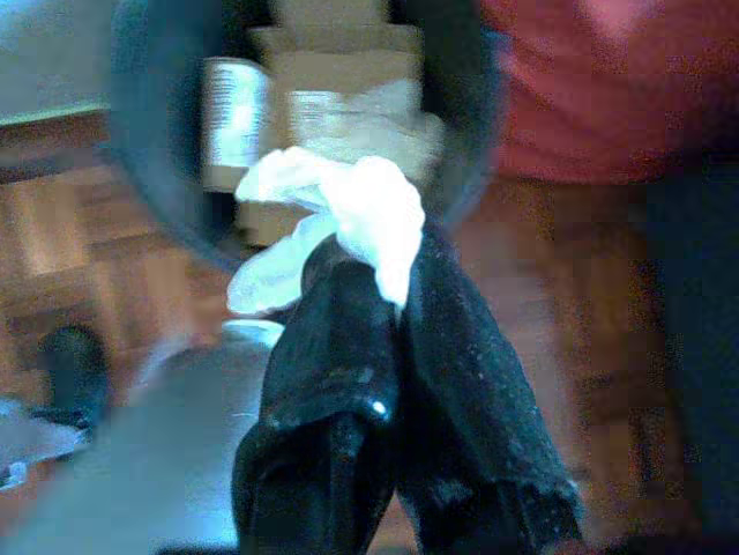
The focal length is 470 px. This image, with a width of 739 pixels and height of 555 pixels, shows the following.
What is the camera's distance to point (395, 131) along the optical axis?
0.506 meters

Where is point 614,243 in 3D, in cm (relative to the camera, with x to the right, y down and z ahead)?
(38.1, -5.0, 71.6)

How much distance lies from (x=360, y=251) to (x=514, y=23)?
38.3 cm

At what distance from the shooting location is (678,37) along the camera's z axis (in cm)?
38.3

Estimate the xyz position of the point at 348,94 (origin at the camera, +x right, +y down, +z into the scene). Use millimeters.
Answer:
(-22, -197, 507)

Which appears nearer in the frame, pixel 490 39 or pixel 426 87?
pixel 490 39

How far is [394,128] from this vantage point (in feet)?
1.660

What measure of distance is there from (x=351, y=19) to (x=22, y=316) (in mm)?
571

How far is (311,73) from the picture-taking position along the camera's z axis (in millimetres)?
512

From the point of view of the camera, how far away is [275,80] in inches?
20.45

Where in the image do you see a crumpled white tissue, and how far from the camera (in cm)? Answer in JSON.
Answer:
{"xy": [336, 208], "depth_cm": 7.0}

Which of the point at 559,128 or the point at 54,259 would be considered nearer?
the point at 559,128

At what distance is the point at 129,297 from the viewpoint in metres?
0.633

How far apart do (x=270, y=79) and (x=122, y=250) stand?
0.314m

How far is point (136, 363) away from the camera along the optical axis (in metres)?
0.638

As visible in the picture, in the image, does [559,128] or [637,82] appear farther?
[559,128]

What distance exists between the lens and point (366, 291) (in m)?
0.061

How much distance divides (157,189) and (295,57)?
0.764ft
